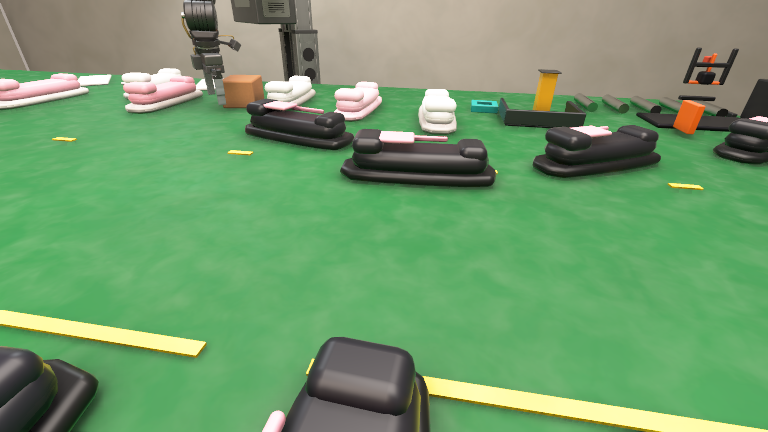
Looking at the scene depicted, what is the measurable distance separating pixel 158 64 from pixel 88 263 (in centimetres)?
363.1

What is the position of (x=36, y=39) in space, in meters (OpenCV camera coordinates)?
(-3.232, -1.641, 3.395)

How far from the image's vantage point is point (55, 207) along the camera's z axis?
554 millimetres

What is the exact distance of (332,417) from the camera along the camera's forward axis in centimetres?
21.7

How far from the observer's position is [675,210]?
1.883 feet

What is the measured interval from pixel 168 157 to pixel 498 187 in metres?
0.65

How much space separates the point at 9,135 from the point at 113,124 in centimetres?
20.4

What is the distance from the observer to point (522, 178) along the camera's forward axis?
2.220 ft

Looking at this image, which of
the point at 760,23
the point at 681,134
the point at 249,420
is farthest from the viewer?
the point at 760,23

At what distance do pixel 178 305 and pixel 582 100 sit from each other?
126.9 centimetres

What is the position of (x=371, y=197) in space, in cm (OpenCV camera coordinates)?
(-2.1, -3.0, 59.9)

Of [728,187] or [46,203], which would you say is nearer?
[46,203]

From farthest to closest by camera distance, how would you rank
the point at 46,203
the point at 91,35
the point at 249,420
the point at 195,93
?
the point at 91,35 → the point at 195,93 → the point at 46,203 → the point at 249,420

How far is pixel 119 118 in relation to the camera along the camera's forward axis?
3.285 feet

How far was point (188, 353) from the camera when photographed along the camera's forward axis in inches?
12.54

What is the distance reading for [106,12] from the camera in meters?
3.16

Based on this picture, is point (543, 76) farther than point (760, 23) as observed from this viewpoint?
No

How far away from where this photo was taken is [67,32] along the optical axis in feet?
10.86

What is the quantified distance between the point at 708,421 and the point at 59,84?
1.68 meters

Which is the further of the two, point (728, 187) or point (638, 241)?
point (728, 187)

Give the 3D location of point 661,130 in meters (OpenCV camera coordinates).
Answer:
(0.739, -0.228, 0.973)

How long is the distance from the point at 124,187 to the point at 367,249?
0.45 m

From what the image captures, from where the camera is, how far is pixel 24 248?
0.46m
